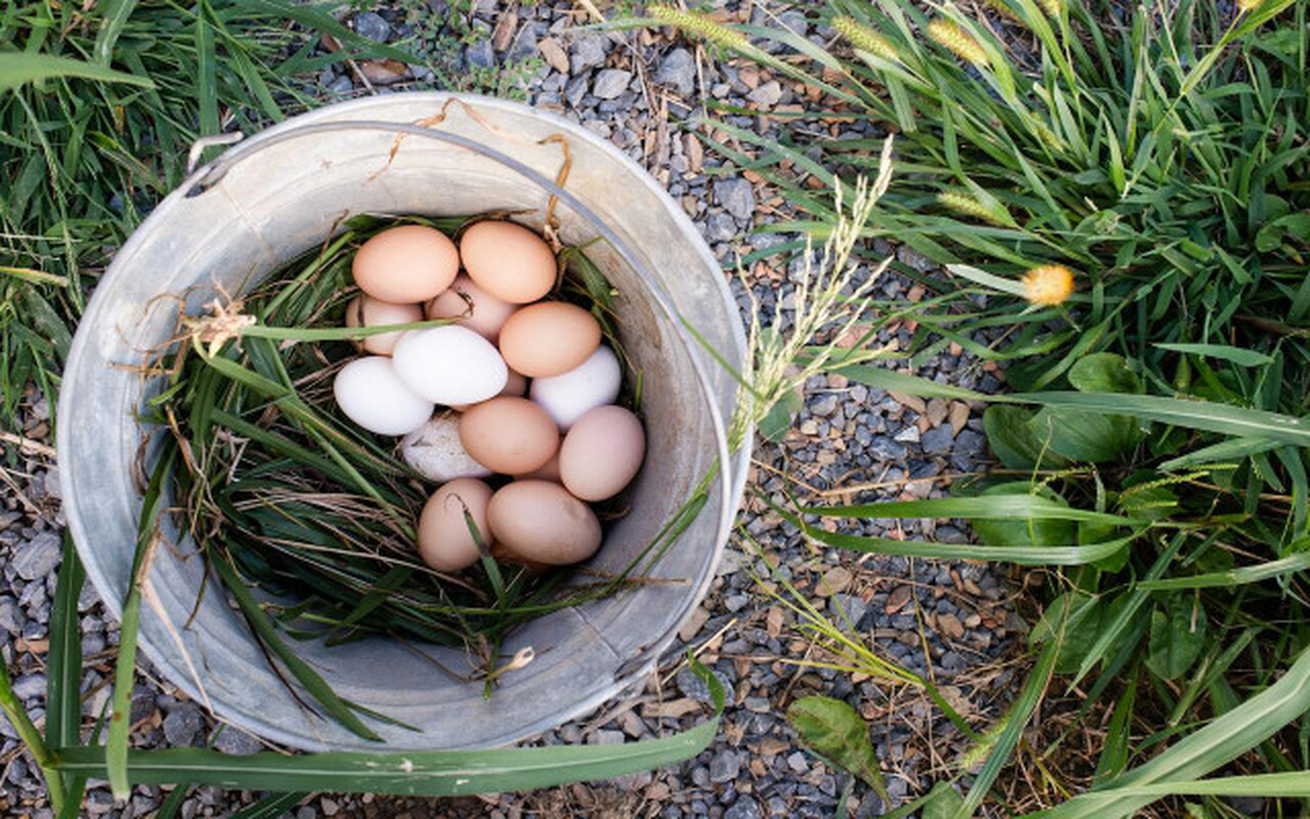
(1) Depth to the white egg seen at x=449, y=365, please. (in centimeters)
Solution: 81.3 centimeters
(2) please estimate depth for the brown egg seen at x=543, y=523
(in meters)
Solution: 0.816 meters
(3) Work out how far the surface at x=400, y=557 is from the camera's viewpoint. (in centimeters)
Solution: 87.0 centimeters
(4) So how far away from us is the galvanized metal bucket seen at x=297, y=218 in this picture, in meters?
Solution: 0.820 meters
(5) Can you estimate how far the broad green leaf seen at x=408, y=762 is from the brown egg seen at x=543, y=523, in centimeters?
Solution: 17.3 centimeters
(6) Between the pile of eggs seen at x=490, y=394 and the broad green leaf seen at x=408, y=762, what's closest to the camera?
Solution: the broad green leaf
